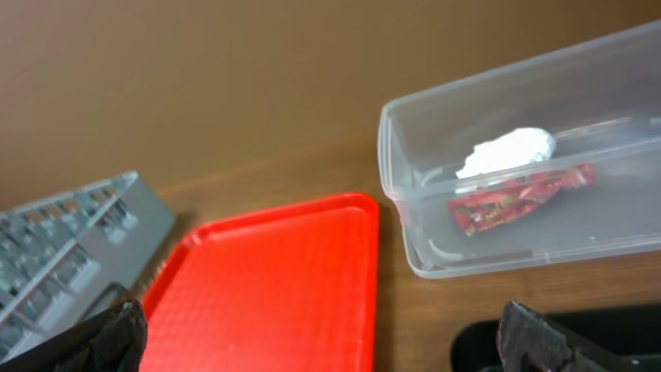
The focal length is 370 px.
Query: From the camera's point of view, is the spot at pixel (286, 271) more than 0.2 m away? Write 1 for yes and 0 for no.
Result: 1
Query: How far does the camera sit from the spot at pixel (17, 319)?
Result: 0.39 m
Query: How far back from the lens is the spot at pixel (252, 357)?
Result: 0.34 m
